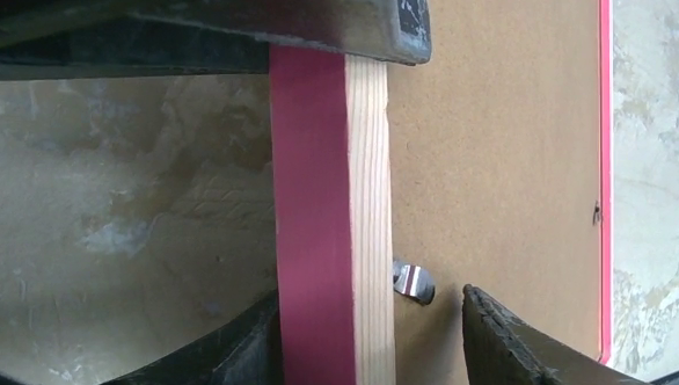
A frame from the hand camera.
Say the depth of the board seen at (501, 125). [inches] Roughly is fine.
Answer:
7 inches or so.
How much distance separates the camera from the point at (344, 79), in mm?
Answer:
Looks like 98 millimeters.
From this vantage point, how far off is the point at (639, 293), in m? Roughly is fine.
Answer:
Looks like 0.41 meters.
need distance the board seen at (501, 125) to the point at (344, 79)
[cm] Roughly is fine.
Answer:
That's roughly 11 centimeters.
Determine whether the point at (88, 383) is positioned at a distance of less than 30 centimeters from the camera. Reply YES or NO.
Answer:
YES
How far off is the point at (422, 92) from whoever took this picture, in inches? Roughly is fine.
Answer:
Close to 6 inches.
